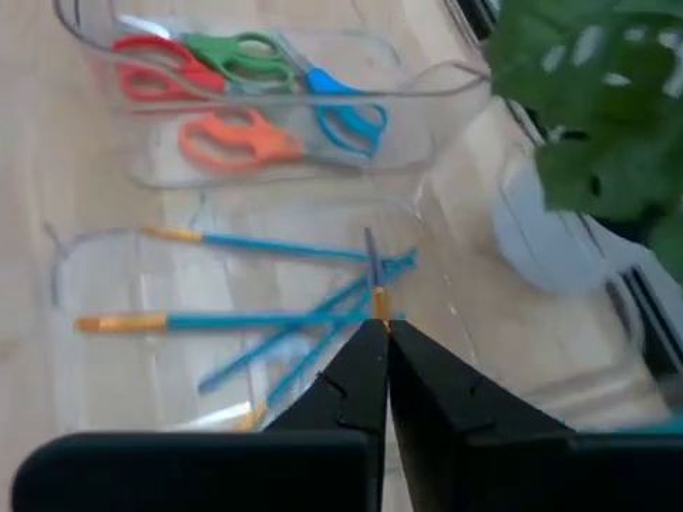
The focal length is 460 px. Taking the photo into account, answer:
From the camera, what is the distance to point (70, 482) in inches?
1.41

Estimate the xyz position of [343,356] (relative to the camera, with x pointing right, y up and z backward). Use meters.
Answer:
(0.000, -0.018, -0.084)

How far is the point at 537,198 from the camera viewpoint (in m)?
0.280

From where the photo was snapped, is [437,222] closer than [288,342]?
No

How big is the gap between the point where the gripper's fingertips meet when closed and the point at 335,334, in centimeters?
16.0

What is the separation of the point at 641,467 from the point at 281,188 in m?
0.282

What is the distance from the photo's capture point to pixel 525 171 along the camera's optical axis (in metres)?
0.295

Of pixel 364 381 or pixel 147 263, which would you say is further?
pixel 147 263

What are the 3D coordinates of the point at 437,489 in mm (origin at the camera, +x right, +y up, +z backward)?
(14, -35, -68)

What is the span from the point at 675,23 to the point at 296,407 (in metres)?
0.188

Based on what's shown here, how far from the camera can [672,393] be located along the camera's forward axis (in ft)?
1.040

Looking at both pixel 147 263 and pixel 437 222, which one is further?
pixel 437 222

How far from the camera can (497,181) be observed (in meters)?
0.364

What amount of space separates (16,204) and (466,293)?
0.273m

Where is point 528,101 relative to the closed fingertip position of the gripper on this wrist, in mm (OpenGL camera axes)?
(76, 90, -104)

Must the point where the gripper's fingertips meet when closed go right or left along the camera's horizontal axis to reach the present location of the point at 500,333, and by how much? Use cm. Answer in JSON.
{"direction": "right", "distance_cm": 9.3}

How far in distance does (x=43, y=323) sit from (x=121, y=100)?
0.153m

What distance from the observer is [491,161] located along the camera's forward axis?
37.2cm

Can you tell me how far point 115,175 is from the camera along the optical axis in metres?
0.274

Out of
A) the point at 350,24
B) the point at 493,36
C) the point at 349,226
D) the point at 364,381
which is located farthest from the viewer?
the point at 350,24

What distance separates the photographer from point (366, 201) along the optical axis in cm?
31.9

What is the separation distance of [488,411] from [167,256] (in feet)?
0.760

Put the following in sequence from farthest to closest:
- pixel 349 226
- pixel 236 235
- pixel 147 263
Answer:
pixel 349 226
pixel 236 235
pixel 147 263

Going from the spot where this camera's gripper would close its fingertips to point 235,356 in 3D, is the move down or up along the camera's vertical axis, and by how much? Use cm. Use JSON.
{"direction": "down", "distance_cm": 3.5}

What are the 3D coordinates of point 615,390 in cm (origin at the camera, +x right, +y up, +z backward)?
(18.3, -9.0, -30.6)

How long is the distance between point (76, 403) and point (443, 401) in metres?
0.211

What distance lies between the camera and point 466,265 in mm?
318
